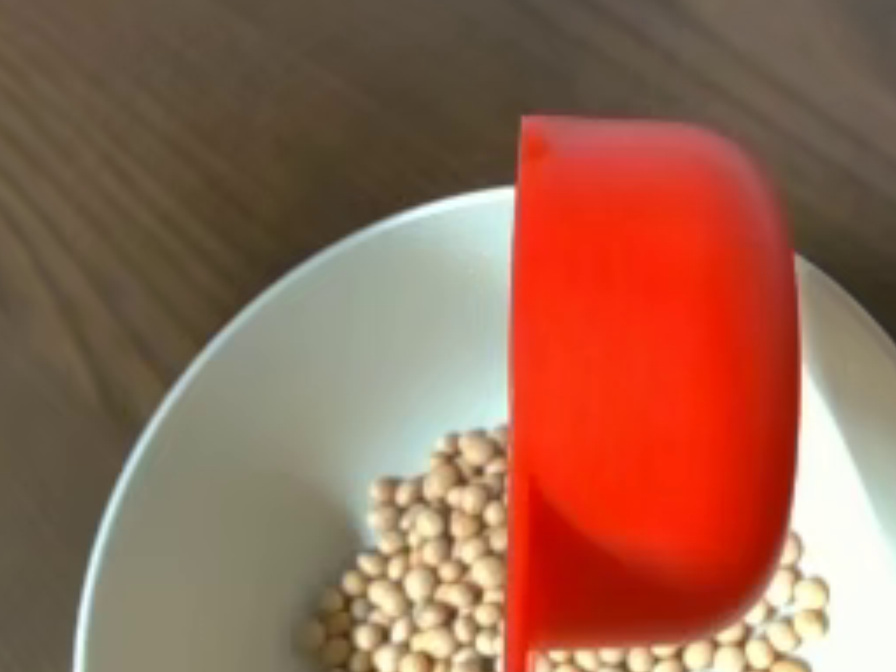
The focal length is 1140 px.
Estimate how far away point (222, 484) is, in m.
0.250
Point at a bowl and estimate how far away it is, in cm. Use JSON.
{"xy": [355, 365], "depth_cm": 26.0}
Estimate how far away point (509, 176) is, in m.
0.363
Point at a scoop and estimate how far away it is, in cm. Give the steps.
Pixel: (649, 330)
Opposite edges: (514, 452), (794, 458)
Size in pixels = √((794 − 514)² + (458 − 452)²) = 280 px
True size ≈ 2.5 cm
Distance = focal length × true size ÷ size in pixels = 1140 × 2.5 ÷ 280 = 10.2 cm
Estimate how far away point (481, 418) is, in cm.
27.9
